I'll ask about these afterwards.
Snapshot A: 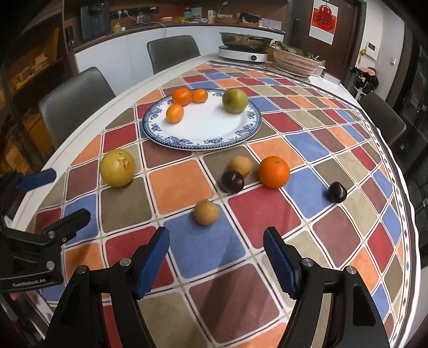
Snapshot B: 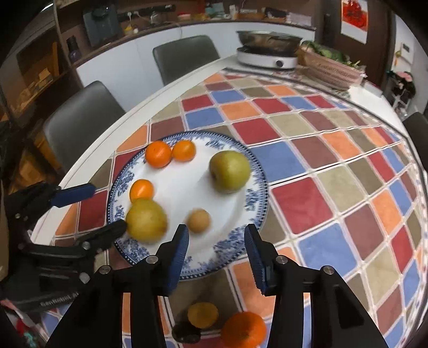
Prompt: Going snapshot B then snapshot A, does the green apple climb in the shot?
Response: yes

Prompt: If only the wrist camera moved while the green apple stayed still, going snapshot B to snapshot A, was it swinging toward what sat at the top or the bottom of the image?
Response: the bottom

